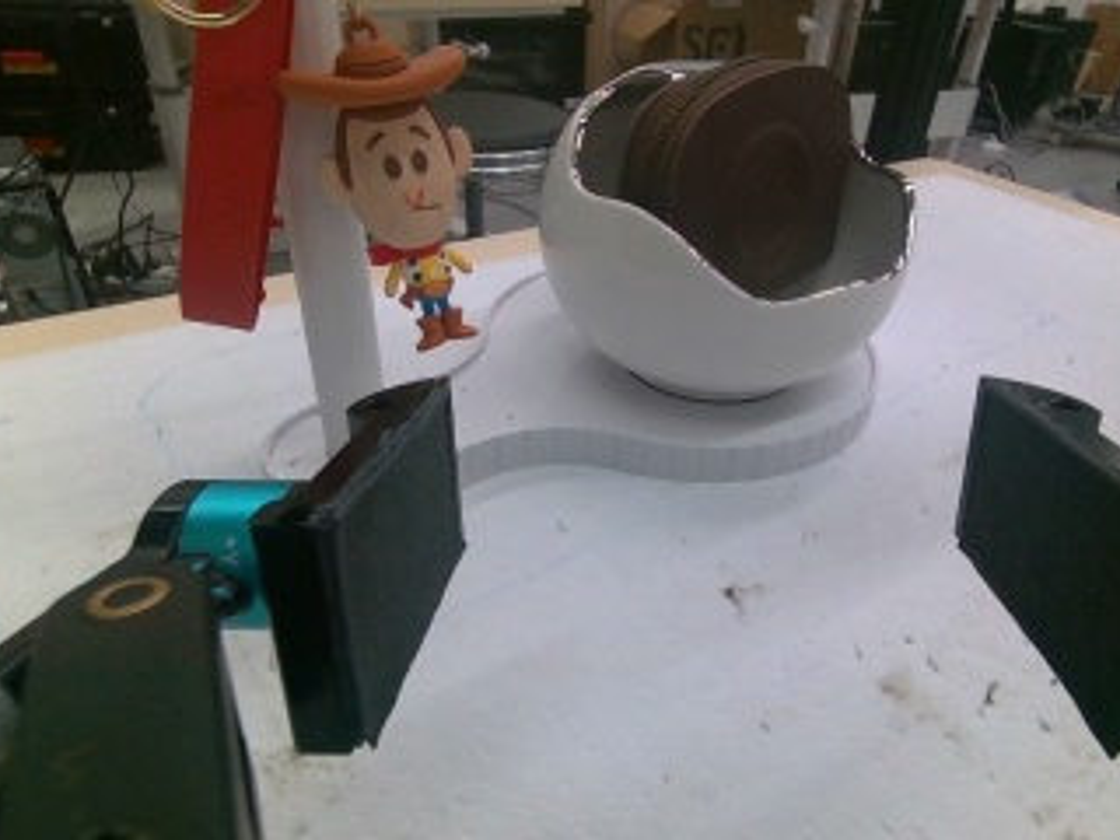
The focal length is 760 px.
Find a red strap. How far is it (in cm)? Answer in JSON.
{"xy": [239, 50], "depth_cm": 16.2}
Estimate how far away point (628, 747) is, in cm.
18.4
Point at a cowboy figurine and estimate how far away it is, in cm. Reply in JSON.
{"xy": [393, 169], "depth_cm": 17.4}
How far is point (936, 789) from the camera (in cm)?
18.2
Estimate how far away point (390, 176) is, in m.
0.17
